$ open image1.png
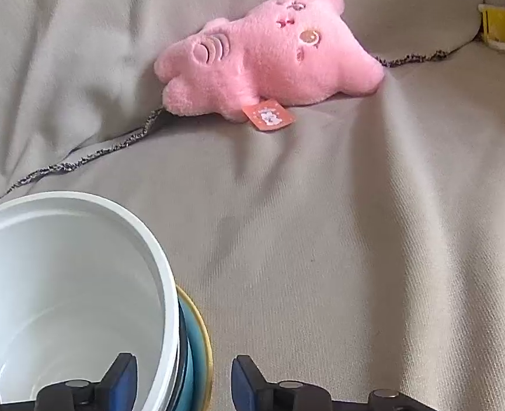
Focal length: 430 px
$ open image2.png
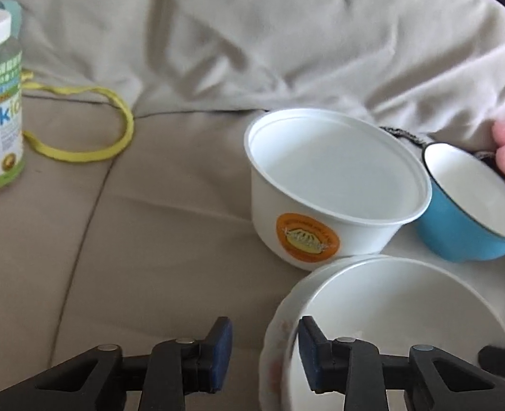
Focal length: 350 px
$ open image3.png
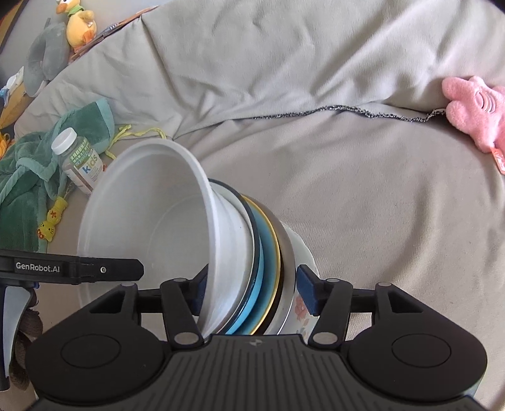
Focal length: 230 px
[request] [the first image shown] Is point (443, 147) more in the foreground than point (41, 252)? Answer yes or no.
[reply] No.
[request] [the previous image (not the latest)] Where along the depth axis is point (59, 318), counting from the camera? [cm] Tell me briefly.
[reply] Estimated at 22.0 cm.
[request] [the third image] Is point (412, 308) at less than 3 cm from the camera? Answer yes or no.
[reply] No.
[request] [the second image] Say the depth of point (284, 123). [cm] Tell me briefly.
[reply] That's 29.4 cm.
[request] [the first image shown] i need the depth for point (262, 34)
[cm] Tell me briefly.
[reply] About 43.8 cm.
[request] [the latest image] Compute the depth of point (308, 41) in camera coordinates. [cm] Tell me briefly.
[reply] It's about 30.9 cm away.
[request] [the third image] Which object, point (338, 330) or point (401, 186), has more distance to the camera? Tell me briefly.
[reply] I'd go with point (401, 186).
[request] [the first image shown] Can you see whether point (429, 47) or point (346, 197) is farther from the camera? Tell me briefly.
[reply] That's point (429, 47).
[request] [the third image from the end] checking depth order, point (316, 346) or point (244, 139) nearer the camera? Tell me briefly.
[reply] Looks like point (316, 346).
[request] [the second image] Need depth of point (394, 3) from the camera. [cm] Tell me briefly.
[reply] Its depth is about 39.9 cm.
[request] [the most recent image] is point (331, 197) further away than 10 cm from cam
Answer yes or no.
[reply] Yes.
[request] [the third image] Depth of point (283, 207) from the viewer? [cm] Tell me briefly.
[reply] It's roughly 28.6 cm from the lens.
